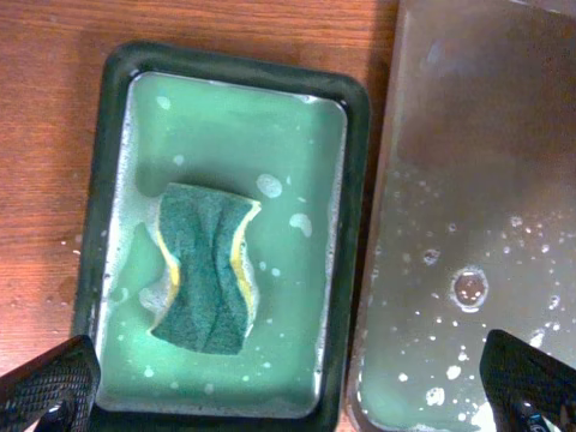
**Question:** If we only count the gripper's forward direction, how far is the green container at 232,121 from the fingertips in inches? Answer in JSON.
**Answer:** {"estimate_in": 9.4}

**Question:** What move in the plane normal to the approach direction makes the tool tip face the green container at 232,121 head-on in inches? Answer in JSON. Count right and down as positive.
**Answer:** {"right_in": -1.9, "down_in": -0.2}

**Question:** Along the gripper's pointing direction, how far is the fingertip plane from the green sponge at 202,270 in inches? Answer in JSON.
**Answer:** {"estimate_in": 6.3}

